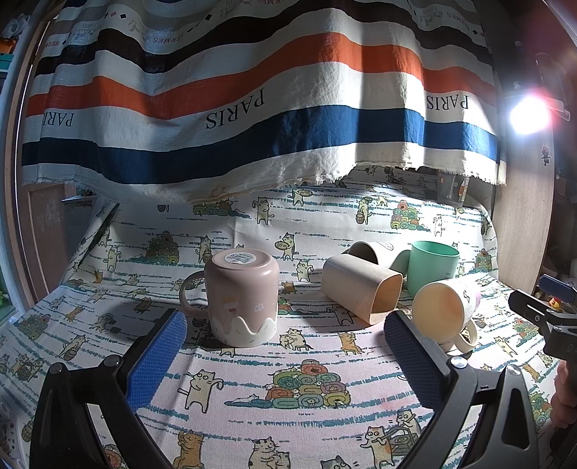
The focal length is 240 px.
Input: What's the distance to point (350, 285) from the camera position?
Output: Its depth is about 11.7 inches.
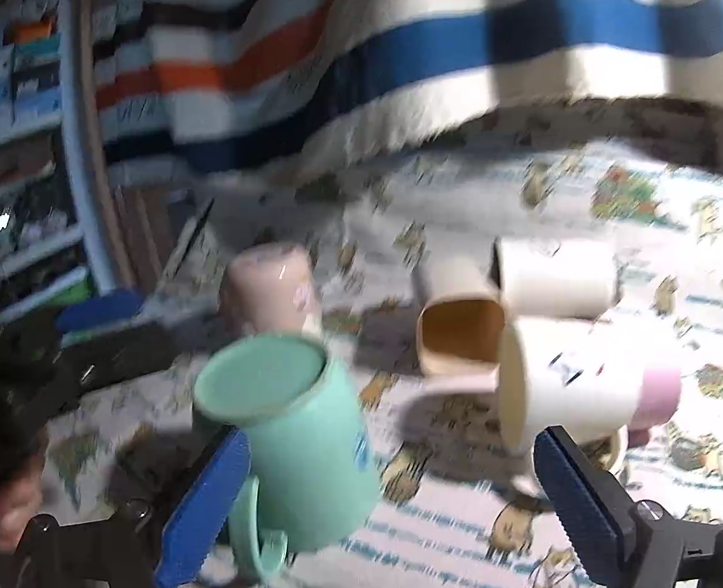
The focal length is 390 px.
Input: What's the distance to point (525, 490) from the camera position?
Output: Its depth is about 7.1 inches.
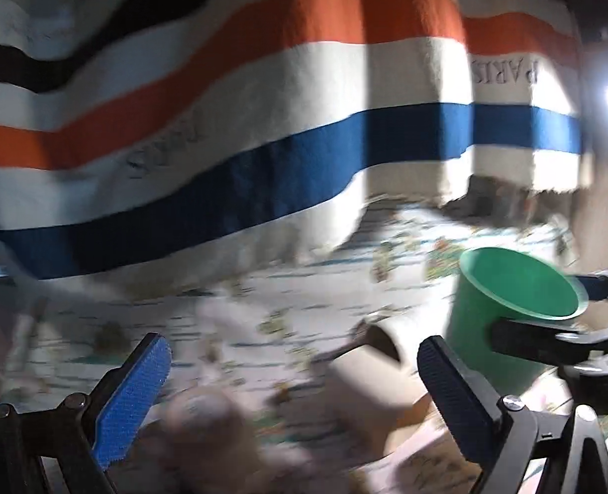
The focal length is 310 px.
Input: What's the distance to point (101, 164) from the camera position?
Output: Its depth is about 11.9 inches.
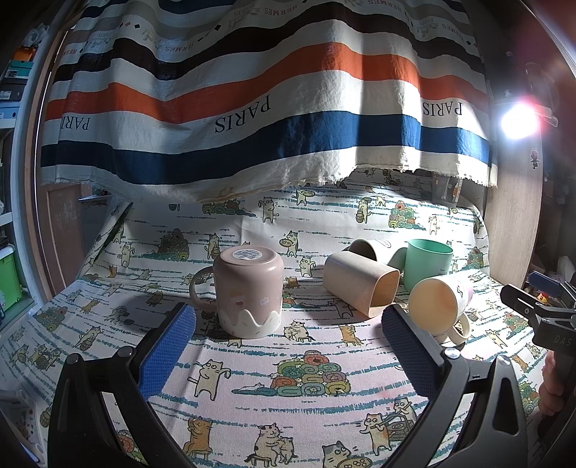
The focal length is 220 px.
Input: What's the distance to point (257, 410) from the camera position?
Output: Its depth is about 5.8 inches.
